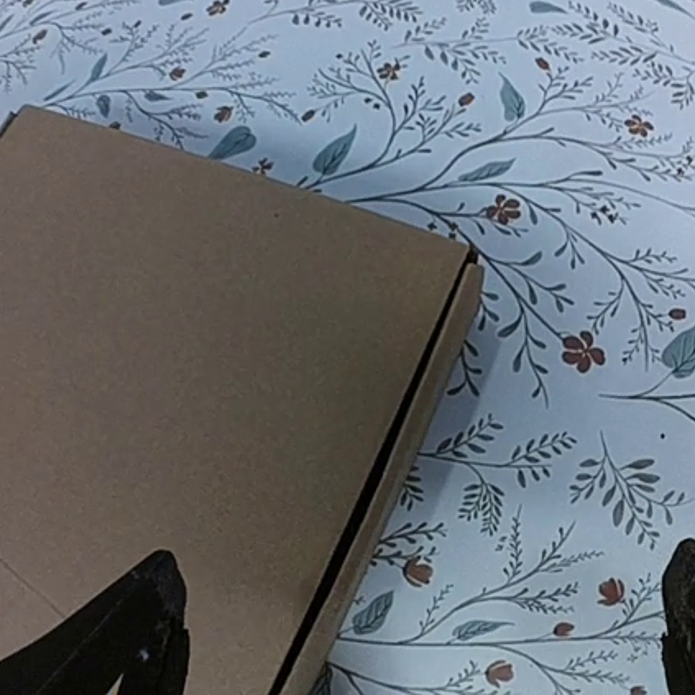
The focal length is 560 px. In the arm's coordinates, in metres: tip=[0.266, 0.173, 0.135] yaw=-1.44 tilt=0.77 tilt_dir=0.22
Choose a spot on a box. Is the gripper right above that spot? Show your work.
Box: pixel (174, 350)
Going straight down, the gripper lands at: (451, 530)
Gap right in the picture ≈ -0.095 m
Gap up in the picture ≈ 0.065 m
Picture right, in the arm's axes = (cos(yaw), sin(yaw)) = (cos(-1.44), sin(-1.44)) = (0.130, -0.991)
Picture up, in the arm's axes = (-sin(yaw), cos(yaw)) = (0.991, 0.130)
Move = gap right × picture right + gap up × picture up = -0.095 × (0.130, -0.991) + 0.065 × (0.991, 0.130) = (0.052, 0.103) m
Goal = tip + move = (0.266, 0.173) + (0.052, 0.103) = (0.318, 0.276) m
Distance to move = √(0.052² + 0.103²) = 0.115 m
Lined up (within 0.02 m)? 0.115 ≥ 0.02, so no
